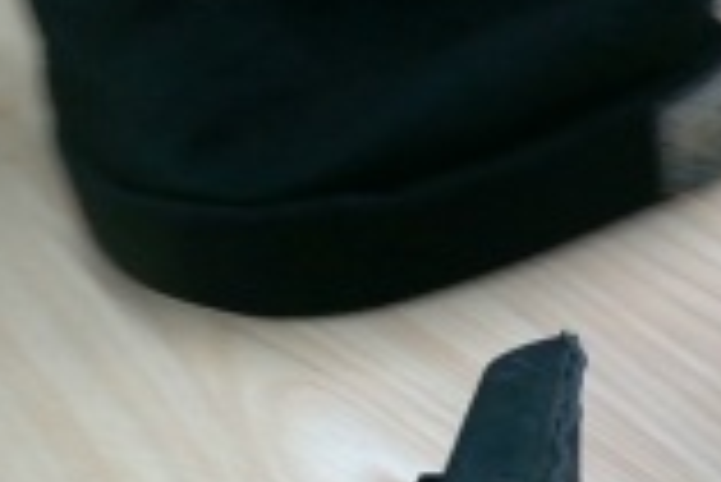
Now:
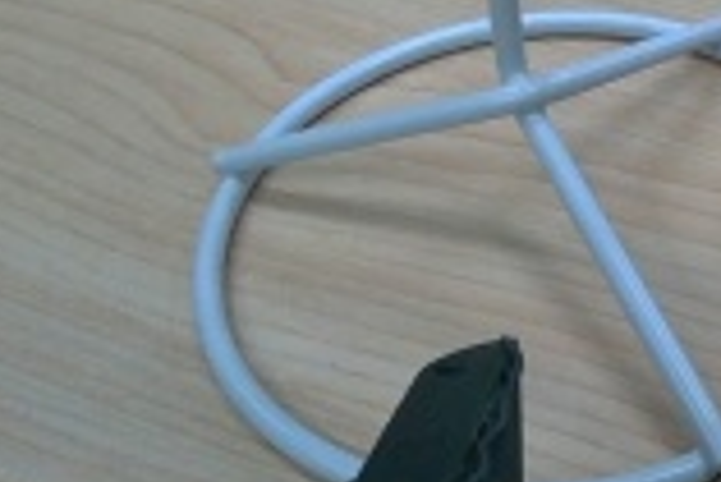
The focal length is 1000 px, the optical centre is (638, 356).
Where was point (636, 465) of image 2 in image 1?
out of view
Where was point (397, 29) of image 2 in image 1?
out of view
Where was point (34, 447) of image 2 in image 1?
out of view
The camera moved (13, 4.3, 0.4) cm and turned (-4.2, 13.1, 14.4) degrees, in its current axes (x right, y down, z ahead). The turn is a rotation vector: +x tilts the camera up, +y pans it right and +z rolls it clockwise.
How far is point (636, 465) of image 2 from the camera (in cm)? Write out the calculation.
Match in image 1: out of view, so can't triangulate
Depth ≈ 16.3 cm
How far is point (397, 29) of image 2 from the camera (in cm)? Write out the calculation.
Match in image 1: out of view, so can't triangulate
Depth ≈ 24.2 cm
